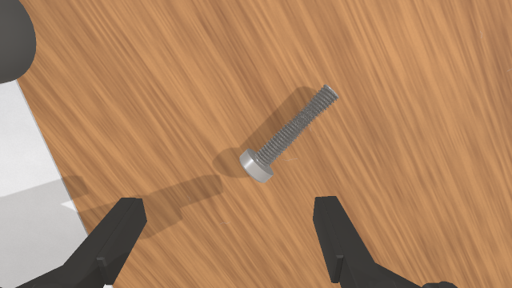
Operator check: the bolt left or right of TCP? right
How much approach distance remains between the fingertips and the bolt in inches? 1.4 inches
